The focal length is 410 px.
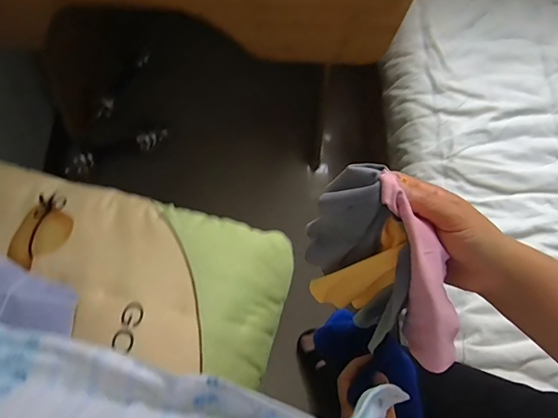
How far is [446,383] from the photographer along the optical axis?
0.60 metres

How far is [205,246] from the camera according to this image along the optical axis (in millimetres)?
448

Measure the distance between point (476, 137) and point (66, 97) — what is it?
99.7 centimetres

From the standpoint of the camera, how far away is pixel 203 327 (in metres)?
0.41

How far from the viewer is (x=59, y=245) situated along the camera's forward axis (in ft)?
1.49

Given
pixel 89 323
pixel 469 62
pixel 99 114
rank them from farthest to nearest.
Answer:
pixel 99 114, pixel 469 62, pixel 89 323

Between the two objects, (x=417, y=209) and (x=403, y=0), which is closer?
(x=417, y=209)

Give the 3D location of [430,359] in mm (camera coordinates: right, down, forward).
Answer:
(117, 117, 316)

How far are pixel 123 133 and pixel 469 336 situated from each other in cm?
109.9

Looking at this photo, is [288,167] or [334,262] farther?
[288,167]

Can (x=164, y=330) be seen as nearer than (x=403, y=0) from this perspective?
Yes

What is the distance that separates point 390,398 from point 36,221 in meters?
0.42

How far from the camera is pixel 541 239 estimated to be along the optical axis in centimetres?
69.0

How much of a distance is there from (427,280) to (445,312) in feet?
0.11

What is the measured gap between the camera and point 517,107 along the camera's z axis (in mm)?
767

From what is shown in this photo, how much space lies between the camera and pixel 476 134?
73.4 cm

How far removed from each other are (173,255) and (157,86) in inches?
36.75

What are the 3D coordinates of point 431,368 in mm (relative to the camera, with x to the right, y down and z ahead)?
(119, 125, 317)

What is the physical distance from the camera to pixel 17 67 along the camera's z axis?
917mm

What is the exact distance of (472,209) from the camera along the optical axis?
0.32 m

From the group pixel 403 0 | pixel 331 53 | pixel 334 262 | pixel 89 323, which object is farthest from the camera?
pixel 331 53

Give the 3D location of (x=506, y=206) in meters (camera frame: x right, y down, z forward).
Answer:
(0.397, -0.004, 0.708)

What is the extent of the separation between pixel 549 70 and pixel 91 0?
2.679 feet
